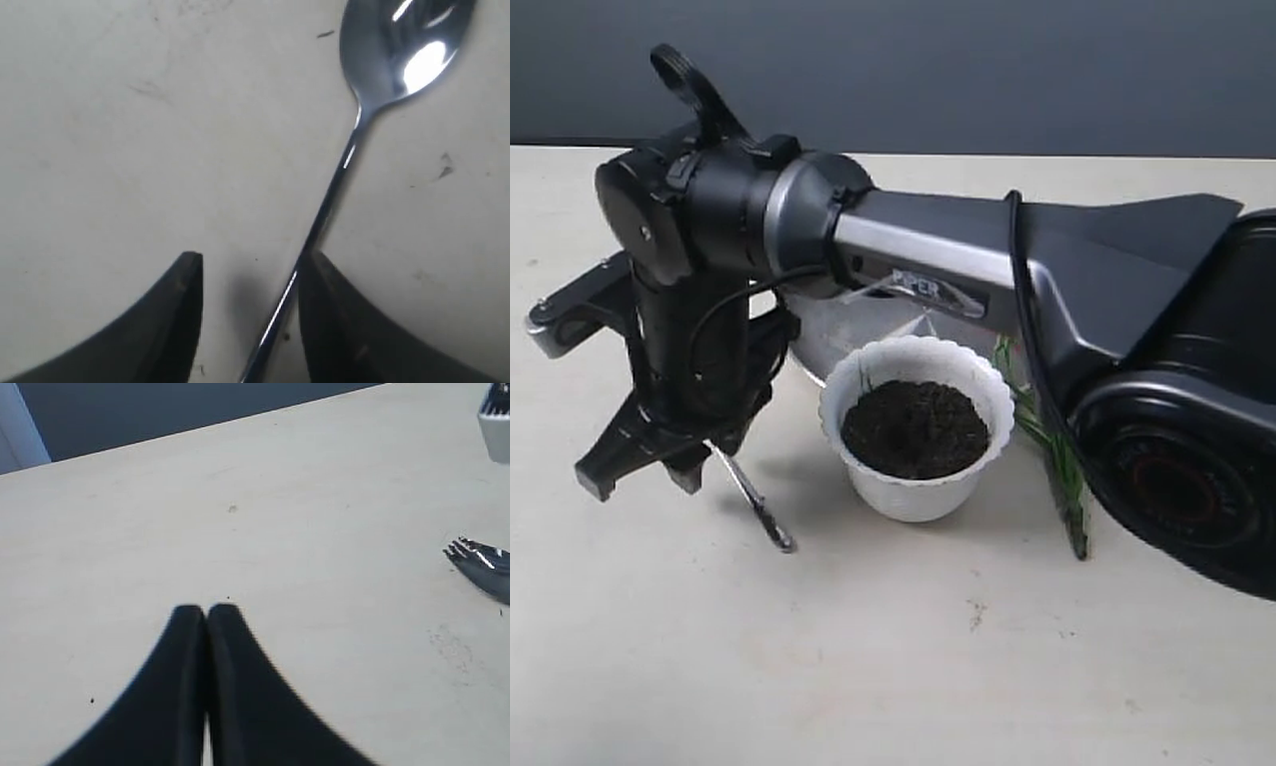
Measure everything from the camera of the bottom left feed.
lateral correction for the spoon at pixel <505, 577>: Right
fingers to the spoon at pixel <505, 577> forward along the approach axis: 22.9 cm
